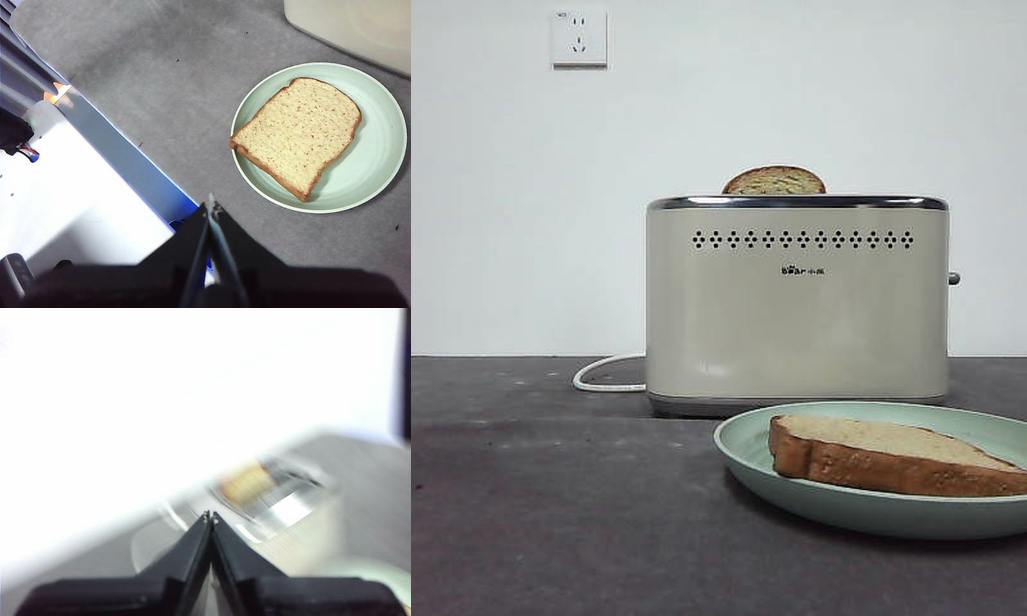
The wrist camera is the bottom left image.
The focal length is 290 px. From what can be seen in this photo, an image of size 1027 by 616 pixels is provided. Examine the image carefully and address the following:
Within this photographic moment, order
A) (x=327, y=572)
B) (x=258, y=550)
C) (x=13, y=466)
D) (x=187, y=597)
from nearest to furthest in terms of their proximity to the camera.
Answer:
(x=187, y=597) → (x=258, y=550) → (x=327, y=572) → (x=13, y=466)

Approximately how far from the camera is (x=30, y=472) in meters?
0.695

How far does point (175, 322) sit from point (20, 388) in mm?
414

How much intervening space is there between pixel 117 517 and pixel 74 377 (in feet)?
1.294

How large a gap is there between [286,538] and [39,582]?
55.9cm

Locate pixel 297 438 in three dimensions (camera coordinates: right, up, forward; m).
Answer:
(0.326, 0.087, 1.092)

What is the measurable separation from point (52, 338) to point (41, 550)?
51.6 cm

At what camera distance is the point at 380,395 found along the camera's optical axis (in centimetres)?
149.1

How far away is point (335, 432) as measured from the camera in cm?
109.1

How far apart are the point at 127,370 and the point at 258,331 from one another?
18.13 inches

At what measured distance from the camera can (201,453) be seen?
0.970 m

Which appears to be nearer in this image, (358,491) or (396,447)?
(358,491)

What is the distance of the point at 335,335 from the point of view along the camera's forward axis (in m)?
1.167

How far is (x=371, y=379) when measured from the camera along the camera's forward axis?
1404 mm

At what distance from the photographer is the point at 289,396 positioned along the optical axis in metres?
1.126

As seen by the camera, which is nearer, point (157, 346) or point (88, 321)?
point (88, 321)

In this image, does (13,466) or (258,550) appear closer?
(258,550)

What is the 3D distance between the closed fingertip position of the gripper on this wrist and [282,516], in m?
0.352

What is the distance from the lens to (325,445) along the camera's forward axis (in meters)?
1.015

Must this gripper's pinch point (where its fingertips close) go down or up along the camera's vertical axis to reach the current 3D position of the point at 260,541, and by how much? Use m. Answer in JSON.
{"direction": "down", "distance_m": 0.096}

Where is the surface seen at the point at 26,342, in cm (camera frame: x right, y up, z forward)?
(-39.1, 25.6, 62.0)

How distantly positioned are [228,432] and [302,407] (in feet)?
1.241

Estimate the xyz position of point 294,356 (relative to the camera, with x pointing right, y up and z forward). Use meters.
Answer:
(0.313, 0.391, 1.078)

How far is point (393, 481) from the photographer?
2.511ft

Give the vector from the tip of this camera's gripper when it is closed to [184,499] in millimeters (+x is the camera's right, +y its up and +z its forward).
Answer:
(-77, -84, 731)

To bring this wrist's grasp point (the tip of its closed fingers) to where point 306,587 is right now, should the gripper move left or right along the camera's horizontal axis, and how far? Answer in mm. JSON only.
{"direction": "right", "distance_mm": 18}

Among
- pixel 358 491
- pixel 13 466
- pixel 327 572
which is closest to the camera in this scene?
pixel 327 572
